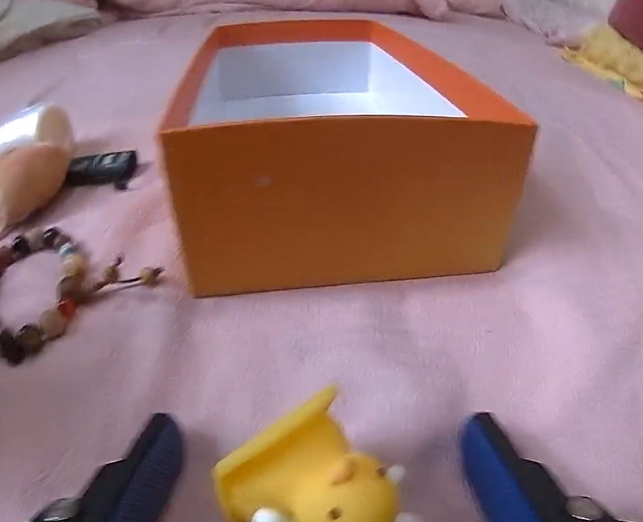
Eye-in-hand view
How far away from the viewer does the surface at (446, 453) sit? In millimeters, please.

~108 mm

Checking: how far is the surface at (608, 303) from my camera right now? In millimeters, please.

~157 mm

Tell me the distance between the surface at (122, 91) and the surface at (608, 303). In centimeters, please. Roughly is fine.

~44 cm

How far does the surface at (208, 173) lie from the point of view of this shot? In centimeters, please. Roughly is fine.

~13 cm

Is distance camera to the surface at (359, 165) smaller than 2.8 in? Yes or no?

no

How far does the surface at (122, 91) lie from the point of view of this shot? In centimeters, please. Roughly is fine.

~39 cm

